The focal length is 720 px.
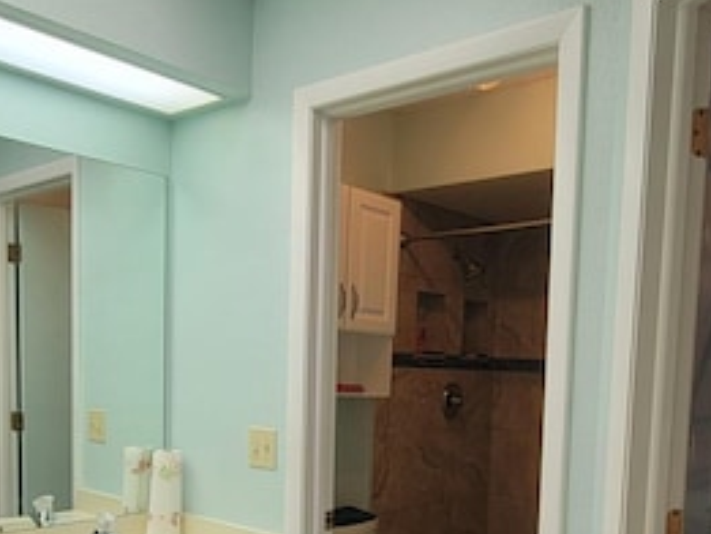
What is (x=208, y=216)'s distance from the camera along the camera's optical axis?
91.7 inches

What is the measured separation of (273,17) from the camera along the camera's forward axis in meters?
2.25

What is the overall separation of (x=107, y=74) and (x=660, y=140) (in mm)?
1561

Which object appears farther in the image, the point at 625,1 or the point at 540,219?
the point at 540,219

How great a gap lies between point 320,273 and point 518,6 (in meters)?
0.80

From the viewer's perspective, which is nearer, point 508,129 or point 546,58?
point 546,58

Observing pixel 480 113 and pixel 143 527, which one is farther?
pixel 480 113

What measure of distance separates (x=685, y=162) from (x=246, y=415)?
1.36m

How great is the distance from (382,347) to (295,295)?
0.84 m

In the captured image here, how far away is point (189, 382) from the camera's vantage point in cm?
229

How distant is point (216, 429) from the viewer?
2.19 m

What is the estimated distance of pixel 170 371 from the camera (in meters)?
2.35

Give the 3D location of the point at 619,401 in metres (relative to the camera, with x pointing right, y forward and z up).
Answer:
(0.49, 1.29, -0.26)

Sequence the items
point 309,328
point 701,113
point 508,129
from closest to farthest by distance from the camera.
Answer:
point 701,113, point 309,328, point 508,129

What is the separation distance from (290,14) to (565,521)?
157 cm

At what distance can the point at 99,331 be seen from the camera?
233cm

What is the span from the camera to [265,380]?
6.79ft

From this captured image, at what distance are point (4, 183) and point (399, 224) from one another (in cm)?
135

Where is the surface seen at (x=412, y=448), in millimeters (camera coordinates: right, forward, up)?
(268, 3184, -847)

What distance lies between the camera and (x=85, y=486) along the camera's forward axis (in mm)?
2214

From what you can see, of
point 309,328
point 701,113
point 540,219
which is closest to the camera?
point 701,113

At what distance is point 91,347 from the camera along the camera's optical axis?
2310 mm

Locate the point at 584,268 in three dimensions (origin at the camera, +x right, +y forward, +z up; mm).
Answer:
(482, 1509, -15)
